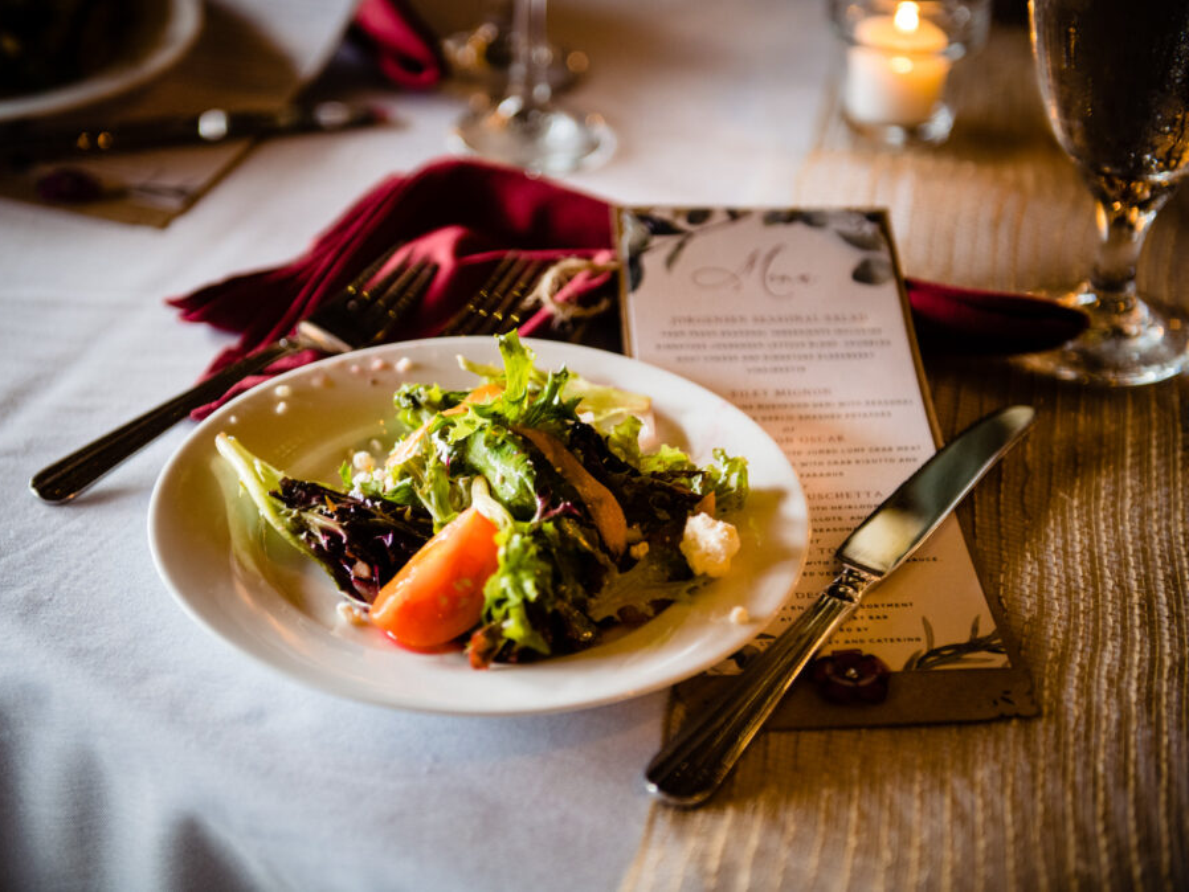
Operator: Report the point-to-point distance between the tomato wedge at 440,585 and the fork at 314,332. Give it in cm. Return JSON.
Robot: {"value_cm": 16.5}
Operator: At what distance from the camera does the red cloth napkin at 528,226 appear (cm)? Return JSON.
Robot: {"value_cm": 63.9}
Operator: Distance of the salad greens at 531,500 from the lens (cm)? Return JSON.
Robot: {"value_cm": 42.6}
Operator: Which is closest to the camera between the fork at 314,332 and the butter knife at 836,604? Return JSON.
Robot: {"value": "butter knife"}
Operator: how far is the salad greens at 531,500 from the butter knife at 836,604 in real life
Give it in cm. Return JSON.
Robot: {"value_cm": 9.6}
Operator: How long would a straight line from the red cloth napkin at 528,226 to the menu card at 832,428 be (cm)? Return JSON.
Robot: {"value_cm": 18.3}
